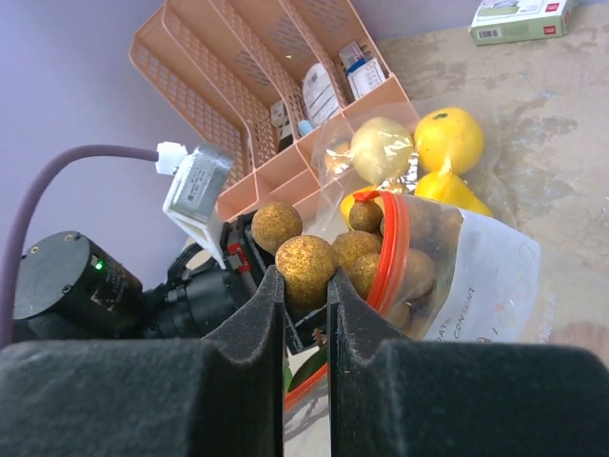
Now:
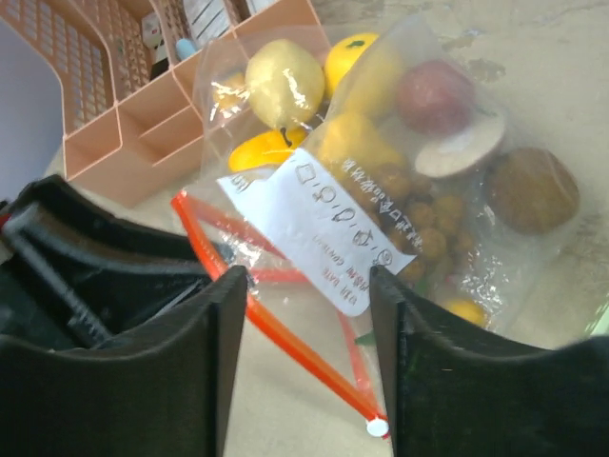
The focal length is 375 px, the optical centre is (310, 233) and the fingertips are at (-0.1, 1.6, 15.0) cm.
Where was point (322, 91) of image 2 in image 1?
[411, 153]
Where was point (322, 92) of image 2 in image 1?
[411, 154]
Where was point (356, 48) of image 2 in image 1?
[441, 118]
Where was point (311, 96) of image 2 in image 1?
[402, 157]
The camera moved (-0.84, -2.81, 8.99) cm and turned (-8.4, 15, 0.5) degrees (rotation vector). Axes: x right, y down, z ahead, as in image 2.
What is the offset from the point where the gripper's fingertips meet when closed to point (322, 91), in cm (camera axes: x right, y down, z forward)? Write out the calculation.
Match in image 1: (411, 153)
Lens distortion: small, but the parallax is too slight for a reliable depth
Depth by eye ≈ 34.9 cm
Right of the camera = (x - centre x) * depth / focal length = (322 - 310) * 34.9 / 375 = 1.1 cm
Down from the camera = (y - centre y) * depth / focal length = (91 - 233) * 34.9 / 375 = -13.2 cm
Offset = (right, down, depth) - fingertips = (1.1, -13.2, 34.9) - (-0.1, 1.6, 15.0) = (1.2, -14.8, 19.9) cm
Would the fingertips close on that exact spot? no
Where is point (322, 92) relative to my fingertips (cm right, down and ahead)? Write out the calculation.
Match in image 1: (411, 154)
Lens distortion: small, but the parallax is too slight for a reliable depth
Depth by eye ≈ 34.9 cm
Right of the camera = (x - centre x) * depth / focal length = (322 - 310) * 34.9 / 375 = 1.1 cm
Down from the camera = (y - centre y) * depth / focal length = (92 - 233) * 34.9 / 375 = -13.1 cm
Offset = (right, down, depth) - fingertips = (1.1, -13.1, 34.9) - (-0.1, 1.6, 15.0) = (1.2, -14.7, 19.9) cm
Would the fingertips close on that exact spot? no
